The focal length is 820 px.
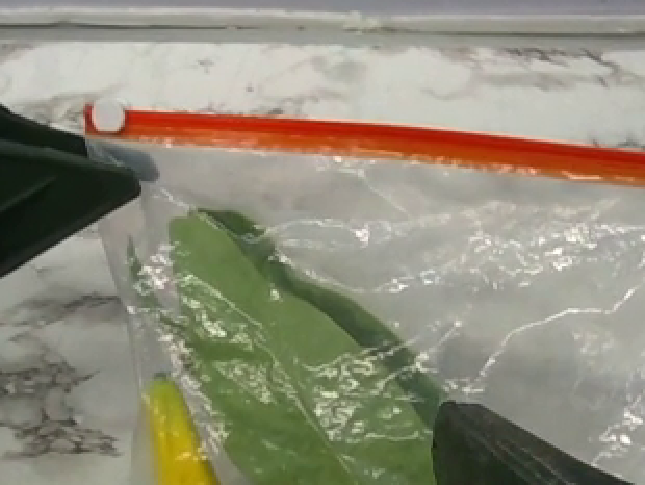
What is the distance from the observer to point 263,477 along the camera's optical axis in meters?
0.30

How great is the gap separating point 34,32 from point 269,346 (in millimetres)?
507

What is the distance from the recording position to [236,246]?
0.32 metres

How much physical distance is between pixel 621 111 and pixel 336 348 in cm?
29.2

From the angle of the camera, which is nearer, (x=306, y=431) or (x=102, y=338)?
(x=306, y=431)

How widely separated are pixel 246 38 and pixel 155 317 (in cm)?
35.5

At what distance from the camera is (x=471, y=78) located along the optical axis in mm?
554

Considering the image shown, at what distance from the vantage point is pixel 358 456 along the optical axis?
290 mm

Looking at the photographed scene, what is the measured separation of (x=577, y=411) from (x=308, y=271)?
14.9 centimetres

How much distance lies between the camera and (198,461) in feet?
1.01

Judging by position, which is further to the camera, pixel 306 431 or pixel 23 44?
pixel 23 44

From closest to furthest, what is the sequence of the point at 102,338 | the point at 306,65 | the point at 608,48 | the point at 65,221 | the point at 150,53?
the point at 65,221
the point at 102,338
the point at 608,48
the point at 306,65
the point at 150,53

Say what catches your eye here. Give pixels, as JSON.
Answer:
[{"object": "zip-top bag", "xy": [558, 294]}]

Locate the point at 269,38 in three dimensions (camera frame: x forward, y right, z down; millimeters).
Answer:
(626, -41, -151)

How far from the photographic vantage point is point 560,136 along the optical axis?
0.51 metres

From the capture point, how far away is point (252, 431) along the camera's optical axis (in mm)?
299

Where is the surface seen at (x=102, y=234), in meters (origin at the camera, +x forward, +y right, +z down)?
(0.350, -0.095, -0.004)

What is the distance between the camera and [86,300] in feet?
1.66
